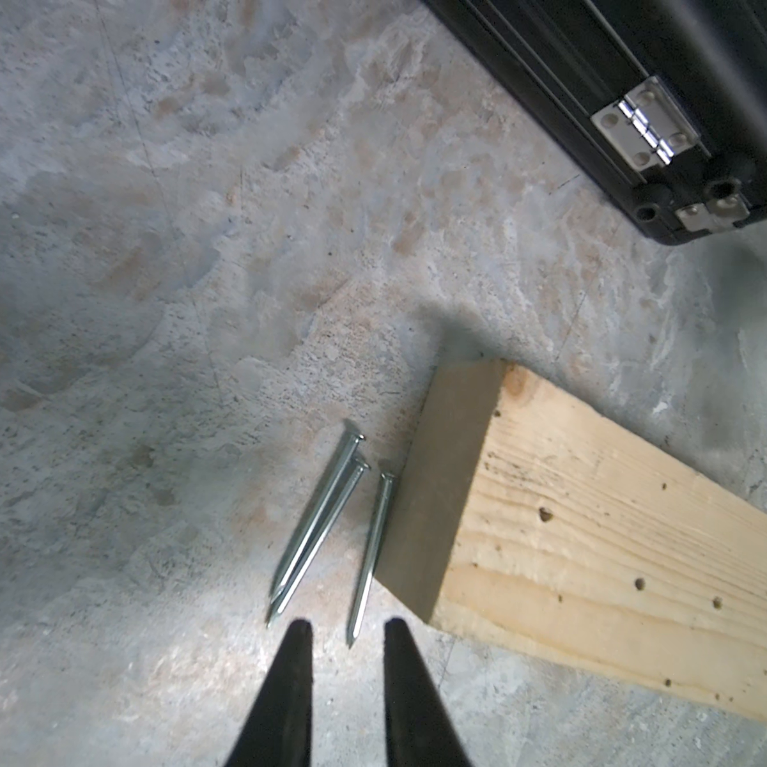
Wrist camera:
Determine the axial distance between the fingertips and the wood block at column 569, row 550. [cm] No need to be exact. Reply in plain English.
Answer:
4 centimetres ahead.
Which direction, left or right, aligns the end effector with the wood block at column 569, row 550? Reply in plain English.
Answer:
My answer: right.
